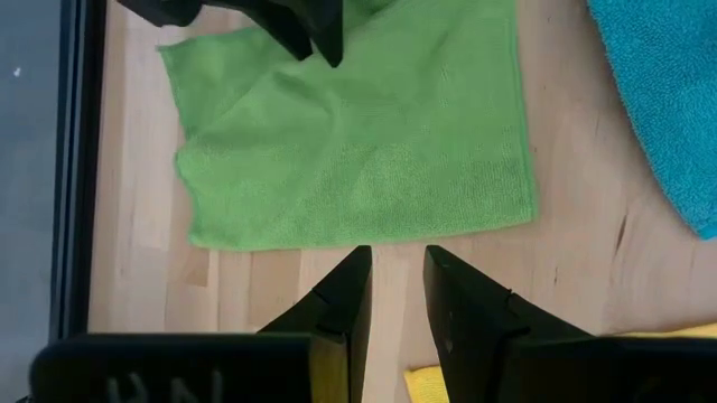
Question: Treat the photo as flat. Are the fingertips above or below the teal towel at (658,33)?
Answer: Below.

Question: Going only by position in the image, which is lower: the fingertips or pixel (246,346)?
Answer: Pixel (246,346).

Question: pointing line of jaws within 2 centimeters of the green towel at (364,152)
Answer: Yep

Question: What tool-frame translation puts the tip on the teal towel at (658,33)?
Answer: 16.9 centimeters right, 8.0 centimeters up and 14.5 centimeters forward.

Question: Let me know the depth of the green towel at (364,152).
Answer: Around 29.0 centimeters.

